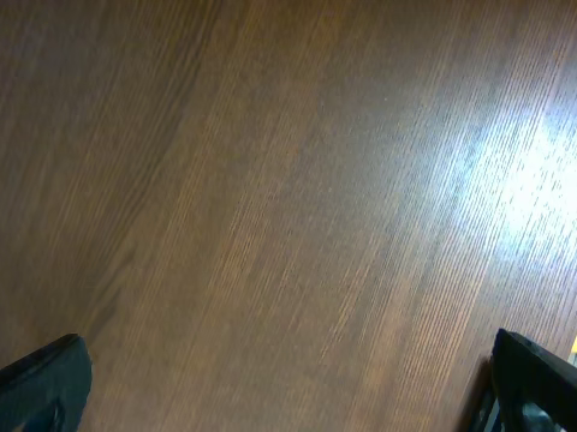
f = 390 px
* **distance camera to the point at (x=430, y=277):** 33.6 cm
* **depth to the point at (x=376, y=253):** 33.5 cm
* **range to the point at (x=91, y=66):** 32.6 cm
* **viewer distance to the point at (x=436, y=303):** 33.6 cm
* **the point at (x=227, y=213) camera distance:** 33.1 cm
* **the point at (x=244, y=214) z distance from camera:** 33.1 cm
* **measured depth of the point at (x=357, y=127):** 33.3 cm
